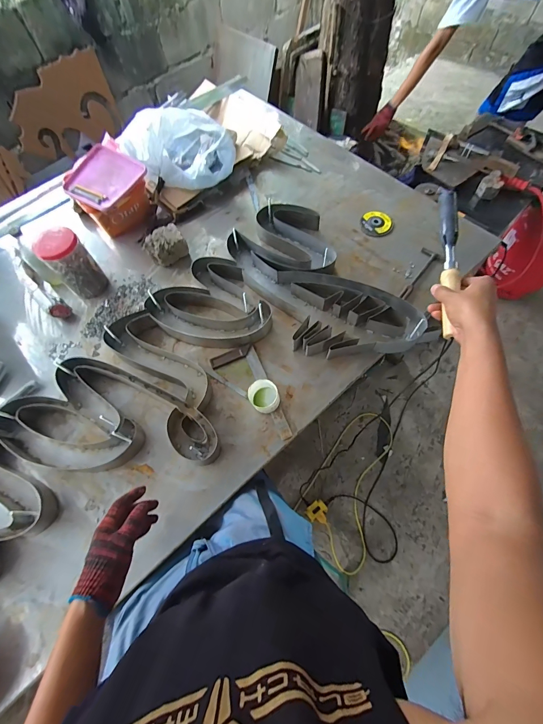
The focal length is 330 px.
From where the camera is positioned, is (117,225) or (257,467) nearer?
(257,467)

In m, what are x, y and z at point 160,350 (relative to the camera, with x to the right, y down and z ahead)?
(-0.284, -0.030, 0.829)

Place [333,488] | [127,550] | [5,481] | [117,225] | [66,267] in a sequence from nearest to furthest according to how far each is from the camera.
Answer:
1. [127,550]
2. [5,481]
3. [66,267]
4. [117,225]
5. [333,488]

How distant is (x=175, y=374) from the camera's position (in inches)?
31.37

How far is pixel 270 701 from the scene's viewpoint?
238 millimetres

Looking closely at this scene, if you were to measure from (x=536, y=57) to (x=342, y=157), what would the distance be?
3.644ft

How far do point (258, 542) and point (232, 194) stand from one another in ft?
3.311

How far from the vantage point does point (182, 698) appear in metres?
0.261

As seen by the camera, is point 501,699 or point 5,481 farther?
point 5,481

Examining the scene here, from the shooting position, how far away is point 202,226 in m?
1.031

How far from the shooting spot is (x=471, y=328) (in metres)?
0.452

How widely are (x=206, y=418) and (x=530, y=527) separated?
582 millimetres

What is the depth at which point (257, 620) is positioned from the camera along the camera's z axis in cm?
33.8

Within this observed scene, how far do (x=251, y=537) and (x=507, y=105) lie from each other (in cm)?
210.8

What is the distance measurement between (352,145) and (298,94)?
1.449 feet

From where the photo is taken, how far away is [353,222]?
38.35 inches

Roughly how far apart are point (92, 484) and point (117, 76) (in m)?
2.026

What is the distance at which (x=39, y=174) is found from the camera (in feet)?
5.426

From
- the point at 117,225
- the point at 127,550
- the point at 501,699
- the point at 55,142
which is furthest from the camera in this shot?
the point at 55,142

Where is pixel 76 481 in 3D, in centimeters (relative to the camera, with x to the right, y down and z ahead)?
(-42.0, 25.7, 70.1)

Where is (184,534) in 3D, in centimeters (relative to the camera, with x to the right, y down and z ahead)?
(-17.4, 34.5, 64.9)

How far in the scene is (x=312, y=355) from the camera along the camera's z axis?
80.2 centimetres

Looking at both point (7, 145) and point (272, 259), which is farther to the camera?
point (7, 145)
